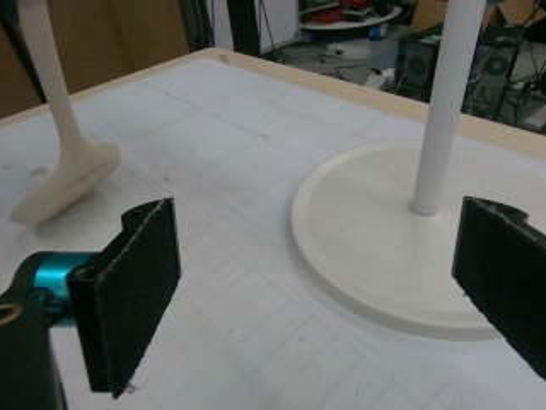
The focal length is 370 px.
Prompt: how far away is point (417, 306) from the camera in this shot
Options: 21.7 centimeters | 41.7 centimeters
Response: 21.7 centimeters

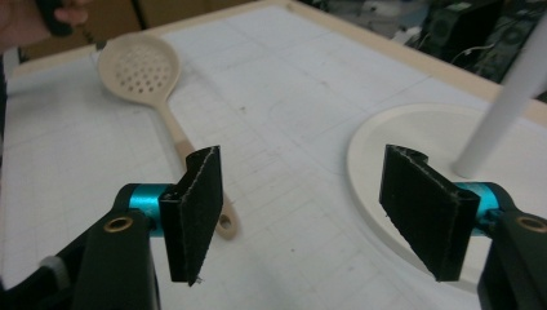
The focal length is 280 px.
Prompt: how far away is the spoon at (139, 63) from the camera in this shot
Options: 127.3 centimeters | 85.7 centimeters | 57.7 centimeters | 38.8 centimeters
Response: 38.8 centimeters

